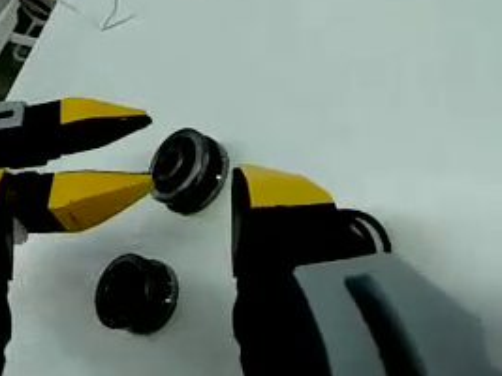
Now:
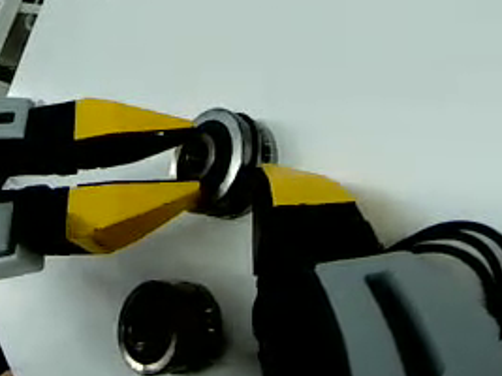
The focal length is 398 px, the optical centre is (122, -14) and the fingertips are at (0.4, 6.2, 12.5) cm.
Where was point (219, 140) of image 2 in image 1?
[186, 151]
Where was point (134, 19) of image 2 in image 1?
[127, 58]
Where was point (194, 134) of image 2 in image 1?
[168, 145]
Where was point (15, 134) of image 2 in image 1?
[15, 124]
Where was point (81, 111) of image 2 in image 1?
[66, 107]
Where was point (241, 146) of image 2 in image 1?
[202, 158]
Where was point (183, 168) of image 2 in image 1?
[156, 169]
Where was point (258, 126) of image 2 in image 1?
[219, 147]
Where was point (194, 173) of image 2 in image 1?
[163, 173]
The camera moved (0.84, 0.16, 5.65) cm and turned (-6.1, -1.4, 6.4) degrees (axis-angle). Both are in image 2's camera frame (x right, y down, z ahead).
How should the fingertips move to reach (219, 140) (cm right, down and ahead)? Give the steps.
Same point in image 1: (186, 151)
Lens distortion: significant, but it mostly cancels in the depth
With the camera's turn undone = (186, 151) rotated by (6.1, 1.4, -6.4) degrees = (209, 96)
Shift in y = 96 - 140 = -44 px
Pixels from centre = 96 - (-14) = 110 px
Depth = (focal length * move down - pixels from centre * move ahead) / shift = (398 * 0.16 - 110 * 5.65) / (-44) = (63.68 - 621.5) / (-44) = -557.82 / (-44) = 12.7 cm
Right of the camera: about 3.3 cm
Down from the camera: about 5.3 cm
From the fingertips = (right, down, depth) - fingertips = (3.3, 5.3, 12.7) - (0.4, 6.2, 12.5) = (2.9, -0.9, 0.2) cm
Between the fingers? maybe
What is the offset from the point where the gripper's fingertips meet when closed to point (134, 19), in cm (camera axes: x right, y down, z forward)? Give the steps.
Same point in image 1: (127, 58)
Lens distortion: small
With the camera's turn undone = (127, 58) rotated by (6.1, 1.4, -6.4) degrees = (142, 14)
Shift in x = 142 - 134 = 8 px, too small to triangulate
Depth: about 31.6 cm
Right of the camera = (x - centre x) * depth / focal length = (134 - 122) * 31.6 / 398 = 1.0 cm
Down from the camera = (y - centre y) * depth / focal length = (19 - (-14)) * 31.6 / 398 = 2.6 cm
From the fingertips = (right, down, depth) - fingertips = (1.0, 2.6, 31.6) - (0.4, 6.2, 12.5) = (0.6, -3.6, 19.1) cm
Between the fingers? no
